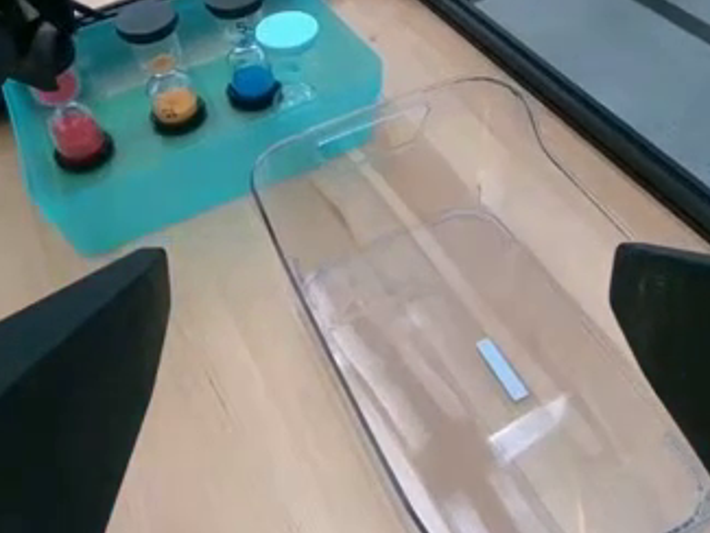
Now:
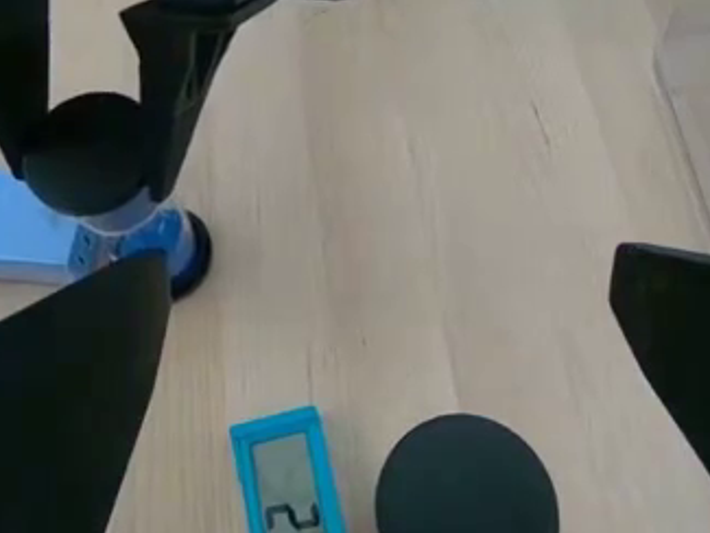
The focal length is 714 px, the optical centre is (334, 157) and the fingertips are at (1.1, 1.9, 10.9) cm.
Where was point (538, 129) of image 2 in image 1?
[216, 398]
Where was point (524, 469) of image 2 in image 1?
out of view
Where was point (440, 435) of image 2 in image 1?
out of view
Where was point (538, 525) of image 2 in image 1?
out of view
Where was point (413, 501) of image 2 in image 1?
out of view
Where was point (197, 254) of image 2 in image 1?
out of view
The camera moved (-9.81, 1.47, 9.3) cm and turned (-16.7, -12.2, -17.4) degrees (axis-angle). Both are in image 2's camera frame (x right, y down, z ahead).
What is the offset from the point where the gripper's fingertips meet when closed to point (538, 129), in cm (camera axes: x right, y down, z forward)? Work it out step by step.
In image 1: (216, 398)
Lens distortion: small
Without the rotation = (216, 398) rotated by (16.7, 12.2, 17.4) degrees = (338, 161)
Shift in x = 338 - 538 = -200 px
Pixels from centre = 338 - 334 = 4 px
Depth = (focal length · move right - pixels from centre · move ahead) / shift = (714 · (-9.81) - 4 · 9.3) / (-200) = (-7004.34 - 37.2) / (-200) = -7041.54 / (-200) = 35.2 cm
Right of the camera = (x - centre x) · depth / focal length = (538 - 334) · 35.2 / 714 = 10.1 cm
Down from the camera = (y - centre y) · depth / focal length = (129 - 157) · 35.2 / 714 = -1.4 cm
Offset = (right, down, depth) - fingertips = (10.1, -1.4, 35.2) - (1.1, 1.9, 10.9) = (9.0, -3.3, 24.3) cm
Between the fingers? no
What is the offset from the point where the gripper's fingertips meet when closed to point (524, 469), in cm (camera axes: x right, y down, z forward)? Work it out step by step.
In image 1: out of view, so can't triangulate
Depth by eye ≈ 18.4 cm
Right of the camera = (x - centre x) · depth / focal length = (524 - 334) · 18.4 / 714 = 4.9 cm
Down from the camera = (y - centre y) · depth / focal length = (469 - 157) · 18.4 / 714 = 8.0 cm
Offset = (right, down, depth) - fingertips = (4.9, 8.0, 18.4) - (1.1, 1.9, 10.9) = (3.8, 6.1, 7.5) cm
Between the fingers? no
